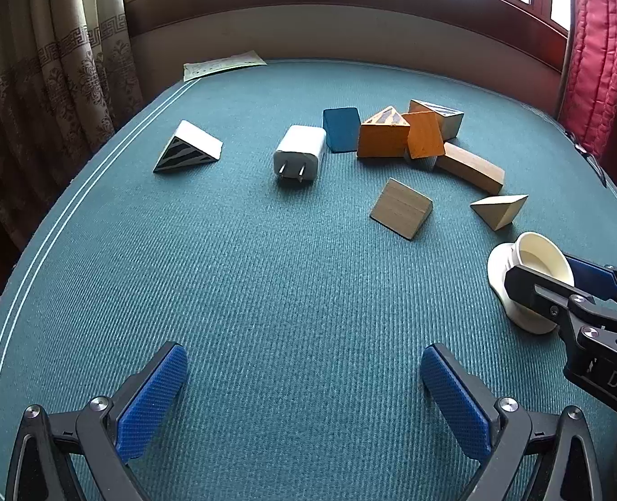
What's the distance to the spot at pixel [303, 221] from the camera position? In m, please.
0.166 m from the camera.
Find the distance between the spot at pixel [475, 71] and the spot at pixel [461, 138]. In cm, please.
Looks like 38.2 cm.
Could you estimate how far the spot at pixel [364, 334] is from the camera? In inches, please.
About 4.8 in from the camera.
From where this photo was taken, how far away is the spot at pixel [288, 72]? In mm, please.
Approximately 372 mm.
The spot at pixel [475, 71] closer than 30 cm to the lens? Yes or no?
No.
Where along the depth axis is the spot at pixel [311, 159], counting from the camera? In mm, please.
It's 181 mm away.
